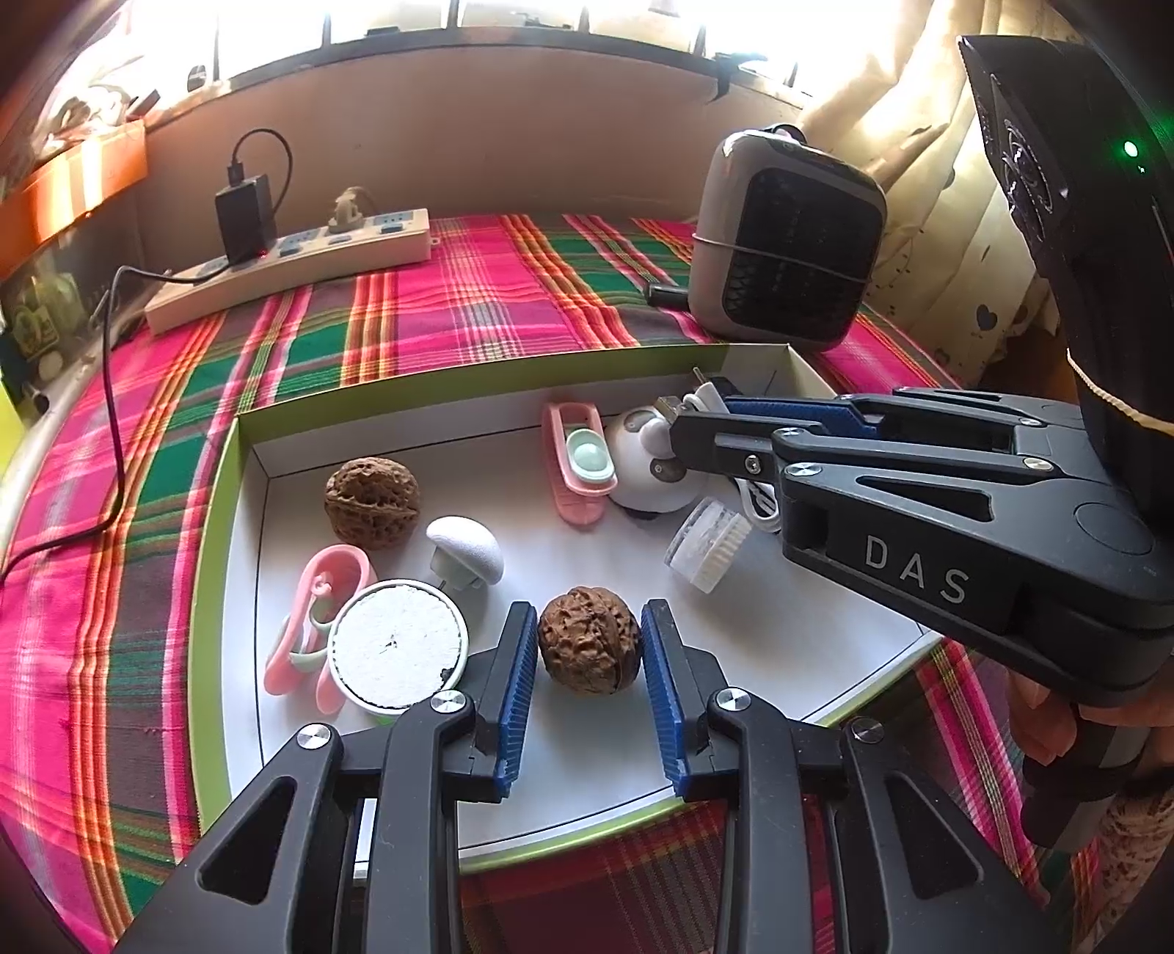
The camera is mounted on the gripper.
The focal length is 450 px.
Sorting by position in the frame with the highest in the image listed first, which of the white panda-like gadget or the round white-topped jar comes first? the white panda-like gadget
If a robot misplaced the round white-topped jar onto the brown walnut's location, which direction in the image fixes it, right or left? left
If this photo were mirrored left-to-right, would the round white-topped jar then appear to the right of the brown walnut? yes
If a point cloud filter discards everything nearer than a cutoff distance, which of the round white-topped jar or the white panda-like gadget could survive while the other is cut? the white panda-like gadget
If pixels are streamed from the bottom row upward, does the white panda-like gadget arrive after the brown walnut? yes
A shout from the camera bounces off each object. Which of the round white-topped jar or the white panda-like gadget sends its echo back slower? the white panda-like gadget
